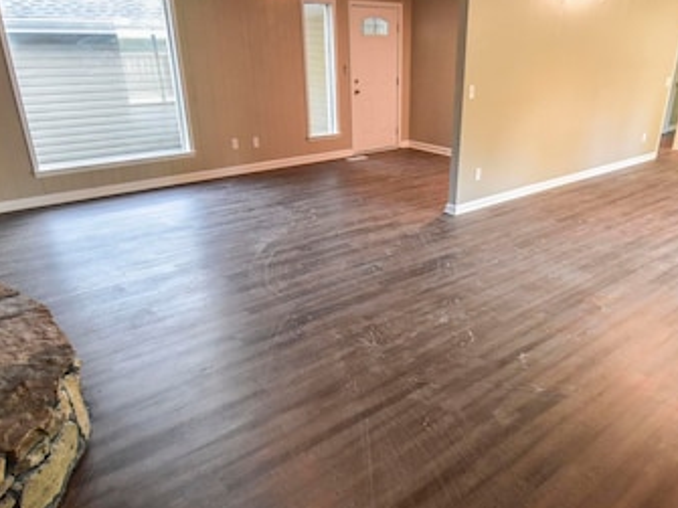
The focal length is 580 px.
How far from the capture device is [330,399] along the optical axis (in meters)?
3.04

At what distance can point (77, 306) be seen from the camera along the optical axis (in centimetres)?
422

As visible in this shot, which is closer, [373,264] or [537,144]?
[373,264]

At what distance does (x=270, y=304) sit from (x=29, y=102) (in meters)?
3.75

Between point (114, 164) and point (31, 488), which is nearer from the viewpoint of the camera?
point (31, 488)

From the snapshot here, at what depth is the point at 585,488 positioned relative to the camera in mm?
2325

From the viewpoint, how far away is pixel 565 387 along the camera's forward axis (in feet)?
10.0

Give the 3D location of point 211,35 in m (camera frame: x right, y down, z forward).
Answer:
(-1.38, -2.44, 7.10)

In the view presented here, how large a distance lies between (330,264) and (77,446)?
2.52 metres

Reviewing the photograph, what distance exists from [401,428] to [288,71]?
595 centimetres

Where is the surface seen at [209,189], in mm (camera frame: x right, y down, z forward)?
(-1432, -711, 7033)

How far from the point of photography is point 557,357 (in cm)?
336

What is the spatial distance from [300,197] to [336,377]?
146 inches

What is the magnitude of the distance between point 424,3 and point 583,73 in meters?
2.77

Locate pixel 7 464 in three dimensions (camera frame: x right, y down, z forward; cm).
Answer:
(-119, 78, 224)

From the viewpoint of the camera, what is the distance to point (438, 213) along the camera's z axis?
6100mm

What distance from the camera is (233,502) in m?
2.39

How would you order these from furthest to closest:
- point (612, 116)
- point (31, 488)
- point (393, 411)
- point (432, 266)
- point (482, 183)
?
1. point (612, 116)
2. point (482, 183)
3. point (432, 266)
4. point (393, 411)
5. point (31, 488)

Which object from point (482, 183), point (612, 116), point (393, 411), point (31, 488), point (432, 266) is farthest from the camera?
point (612, 116)

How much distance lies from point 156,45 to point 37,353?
4898 millimetres

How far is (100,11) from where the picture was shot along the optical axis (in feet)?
21.5

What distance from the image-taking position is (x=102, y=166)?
22.1ft
